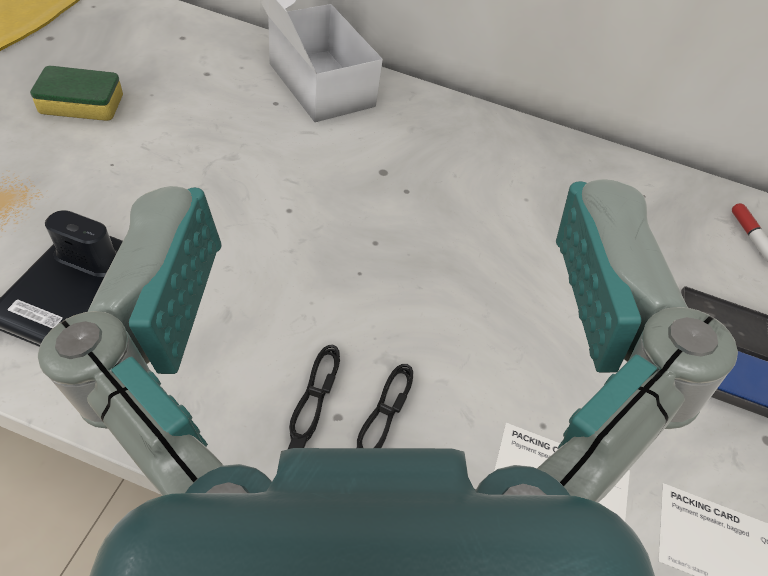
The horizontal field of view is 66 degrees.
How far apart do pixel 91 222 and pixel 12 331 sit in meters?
0.13

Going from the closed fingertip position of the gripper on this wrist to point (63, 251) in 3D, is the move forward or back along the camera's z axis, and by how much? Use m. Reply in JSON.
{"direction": "forward", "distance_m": 0.480}

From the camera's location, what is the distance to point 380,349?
623 millimetres

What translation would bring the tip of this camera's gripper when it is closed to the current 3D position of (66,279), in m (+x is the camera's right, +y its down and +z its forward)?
(-0.324, 0.007, 0.481)

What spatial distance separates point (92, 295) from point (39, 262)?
73 millimetres

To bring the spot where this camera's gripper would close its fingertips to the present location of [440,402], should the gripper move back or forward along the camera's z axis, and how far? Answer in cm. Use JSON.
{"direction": "forward", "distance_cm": 47.6}

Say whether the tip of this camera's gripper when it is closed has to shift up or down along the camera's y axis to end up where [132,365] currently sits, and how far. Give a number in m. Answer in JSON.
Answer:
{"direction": "down", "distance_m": 0.027}

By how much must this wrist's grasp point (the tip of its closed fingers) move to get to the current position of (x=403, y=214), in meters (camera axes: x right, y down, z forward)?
(0.024, -0.078, 0.627)

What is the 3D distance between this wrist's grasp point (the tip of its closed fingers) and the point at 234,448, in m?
0.47

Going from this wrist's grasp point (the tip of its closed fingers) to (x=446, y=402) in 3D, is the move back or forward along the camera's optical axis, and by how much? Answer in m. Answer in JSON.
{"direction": "forward", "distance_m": 0.476}

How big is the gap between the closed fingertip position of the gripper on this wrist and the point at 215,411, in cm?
48.6

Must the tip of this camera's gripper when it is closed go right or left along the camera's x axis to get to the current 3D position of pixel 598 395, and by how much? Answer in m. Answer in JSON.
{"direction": "right", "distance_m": 0.029}

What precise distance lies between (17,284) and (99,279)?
0.250 ft

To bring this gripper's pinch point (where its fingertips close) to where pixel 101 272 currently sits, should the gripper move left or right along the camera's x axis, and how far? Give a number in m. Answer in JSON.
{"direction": "left", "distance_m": 0.292}

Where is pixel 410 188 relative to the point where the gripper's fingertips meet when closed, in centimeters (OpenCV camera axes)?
(3.5, -11.6, 65.8)

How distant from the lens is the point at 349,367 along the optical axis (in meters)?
0.60

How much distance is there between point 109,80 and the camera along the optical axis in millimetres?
778

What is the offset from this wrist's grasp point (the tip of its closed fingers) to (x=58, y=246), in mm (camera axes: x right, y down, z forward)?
(-330, -26, 476)

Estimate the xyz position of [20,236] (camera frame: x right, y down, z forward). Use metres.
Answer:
(-0.401, -0.057, 0.649)

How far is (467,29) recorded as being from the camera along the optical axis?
86.0cm
